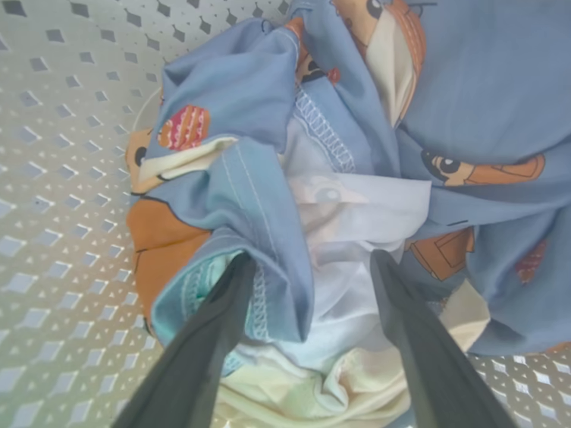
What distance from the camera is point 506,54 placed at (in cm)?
9.1

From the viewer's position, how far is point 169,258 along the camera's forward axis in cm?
10.2

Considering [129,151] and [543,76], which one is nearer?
[543,76]

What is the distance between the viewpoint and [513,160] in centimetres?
9.7

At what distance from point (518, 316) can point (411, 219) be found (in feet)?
0.185

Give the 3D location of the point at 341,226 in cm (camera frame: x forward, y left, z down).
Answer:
(10.0, -1.9, 0.4)

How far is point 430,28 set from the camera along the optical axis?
100 mm

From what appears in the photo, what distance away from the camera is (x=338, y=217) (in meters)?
0.101

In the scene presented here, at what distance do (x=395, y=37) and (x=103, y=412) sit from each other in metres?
0.168

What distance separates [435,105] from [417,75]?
0.013 meters

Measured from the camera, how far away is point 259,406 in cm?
11.6

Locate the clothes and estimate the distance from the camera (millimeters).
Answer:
(476, 118), 99 millimeters

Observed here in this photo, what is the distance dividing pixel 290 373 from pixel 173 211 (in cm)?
7.0

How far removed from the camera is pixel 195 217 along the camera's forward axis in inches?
3.89

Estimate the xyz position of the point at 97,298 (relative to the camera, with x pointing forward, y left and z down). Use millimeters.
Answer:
(117, 69, 32)

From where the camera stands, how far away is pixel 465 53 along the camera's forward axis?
0.097 metres
